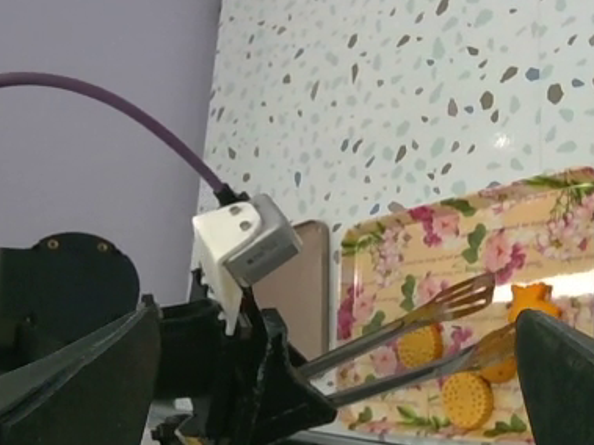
Input: If arms enter from the left and right edges of the photo and the nearer arm always does the grasp, should the right arm take the orange cookie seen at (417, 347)?
Output: yes
Input: Of the two upright gridlines in a rule-of-thirds overlay, which one, right or left, is more distant from the orange cookie?
Output: left
